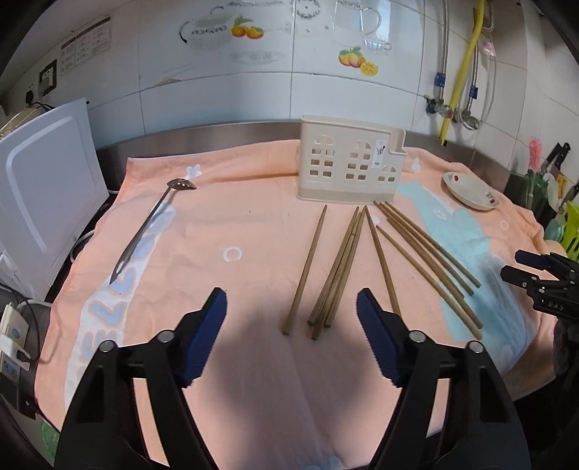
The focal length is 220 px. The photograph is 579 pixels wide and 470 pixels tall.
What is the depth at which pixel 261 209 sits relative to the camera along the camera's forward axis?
0.36 metres

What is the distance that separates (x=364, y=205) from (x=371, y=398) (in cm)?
31.2

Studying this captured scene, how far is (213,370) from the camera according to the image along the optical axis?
6.48 inches

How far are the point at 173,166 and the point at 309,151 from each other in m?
0.29

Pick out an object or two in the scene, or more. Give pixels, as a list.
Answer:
- white appliance (43, 192)

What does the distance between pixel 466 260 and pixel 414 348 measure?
330 millimetres

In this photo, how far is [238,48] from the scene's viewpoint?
31.6 centimetres

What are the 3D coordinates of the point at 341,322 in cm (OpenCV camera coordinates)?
(5.2, 9.2, 21.3)

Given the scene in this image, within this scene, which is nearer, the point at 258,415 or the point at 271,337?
the point at 258,415

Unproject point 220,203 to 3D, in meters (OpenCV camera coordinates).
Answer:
(-0.123, -0.052, 0.369)

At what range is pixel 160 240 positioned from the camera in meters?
0.28

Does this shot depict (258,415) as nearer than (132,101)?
Yes

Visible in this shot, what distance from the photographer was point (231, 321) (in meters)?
0.21

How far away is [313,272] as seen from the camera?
266 mm

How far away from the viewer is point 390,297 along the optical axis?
0.24m

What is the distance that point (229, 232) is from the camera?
313mm

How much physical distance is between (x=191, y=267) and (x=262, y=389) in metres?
0.17

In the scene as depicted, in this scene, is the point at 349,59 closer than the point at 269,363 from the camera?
No
